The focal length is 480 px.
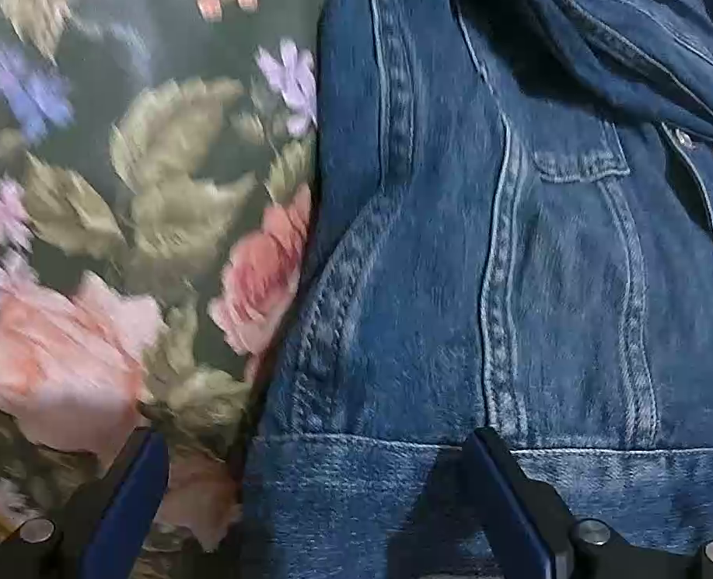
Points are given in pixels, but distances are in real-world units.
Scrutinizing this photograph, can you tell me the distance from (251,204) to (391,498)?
0.081 metres

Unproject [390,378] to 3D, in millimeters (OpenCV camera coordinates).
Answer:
(8, 21, 115)

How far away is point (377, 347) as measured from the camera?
0.116 meters

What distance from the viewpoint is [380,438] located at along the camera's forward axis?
0.359ft

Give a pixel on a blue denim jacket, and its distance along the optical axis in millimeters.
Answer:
[562,246], 159 millimeters

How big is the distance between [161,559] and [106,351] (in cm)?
6.3

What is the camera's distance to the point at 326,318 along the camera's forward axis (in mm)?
117

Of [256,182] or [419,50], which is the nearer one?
[256,182]

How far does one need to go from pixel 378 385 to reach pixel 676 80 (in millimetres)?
257

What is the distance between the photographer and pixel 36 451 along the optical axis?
10.7 centimetres

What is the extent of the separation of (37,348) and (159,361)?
0.110 ft

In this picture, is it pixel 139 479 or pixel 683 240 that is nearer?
pixel 139 479

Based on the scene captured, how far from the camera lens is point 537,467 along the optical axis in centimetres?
11.5

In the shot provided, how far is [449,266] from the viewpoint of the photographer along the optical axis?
128mm

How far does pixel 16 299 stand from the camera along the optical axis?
3.85 inches

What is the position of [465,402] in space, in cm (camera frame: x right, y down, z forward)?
(2.8, 2.8, 11.6)

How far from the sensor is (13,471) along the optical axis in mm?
105

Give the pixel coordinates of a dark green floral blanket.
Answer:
(18, 137)

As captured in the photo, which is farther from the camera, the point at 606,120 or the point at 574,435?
the point at 606,120
